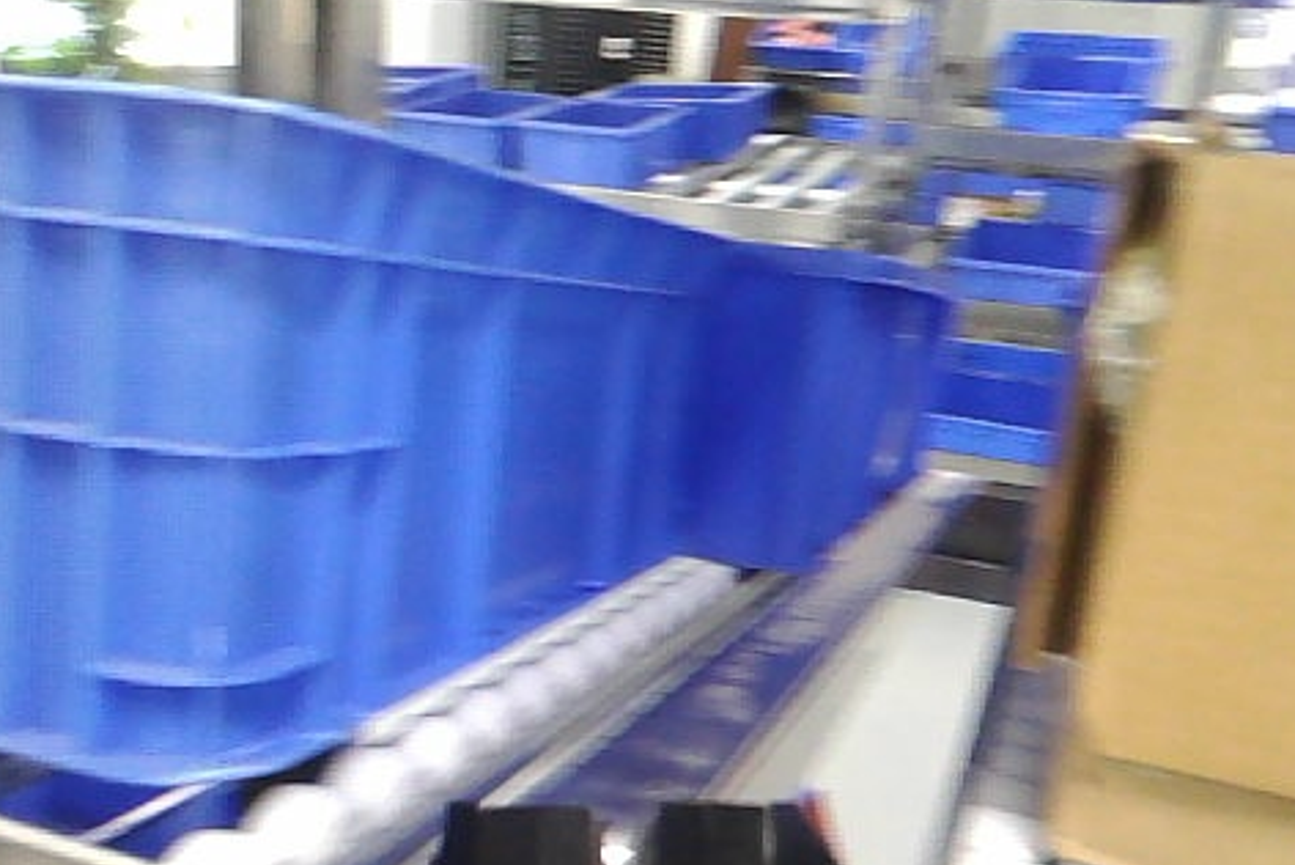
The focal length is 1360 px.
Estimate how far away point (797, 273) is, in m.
0.69
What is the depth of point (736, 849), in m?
0.10
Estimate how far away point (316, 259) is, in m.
0.33
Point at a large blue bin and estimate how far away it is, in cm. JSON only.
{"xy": [133, 380], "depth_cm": 32.3}
